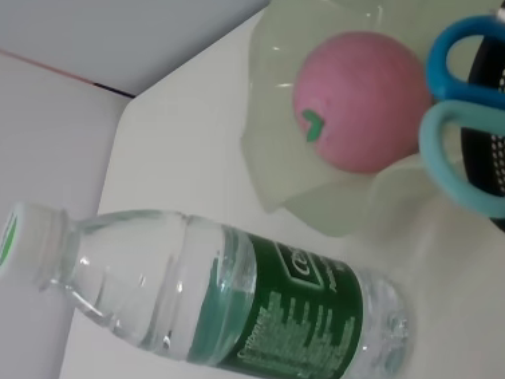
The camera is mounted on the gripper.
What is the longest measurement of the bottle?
178 millimetres.
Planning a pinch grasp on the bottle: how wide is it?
56 millimetres.
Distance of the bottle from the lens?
320 millimetres.
